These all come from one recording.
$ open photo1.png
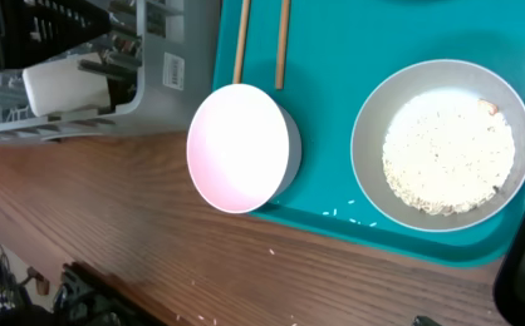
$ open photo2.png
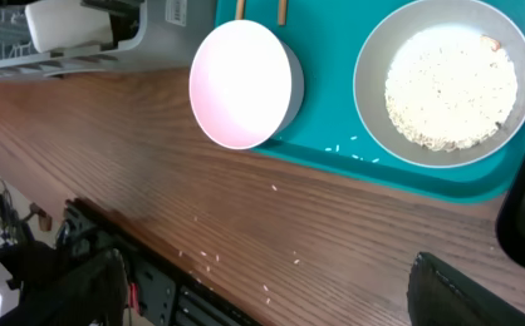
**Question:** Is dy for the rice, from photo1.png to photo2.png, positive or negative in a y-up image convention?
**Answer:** Positive

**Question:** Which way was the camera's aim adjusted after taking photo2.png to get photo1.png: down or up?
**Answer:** Up

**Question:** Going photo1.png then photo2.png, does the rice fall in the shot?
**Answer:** No

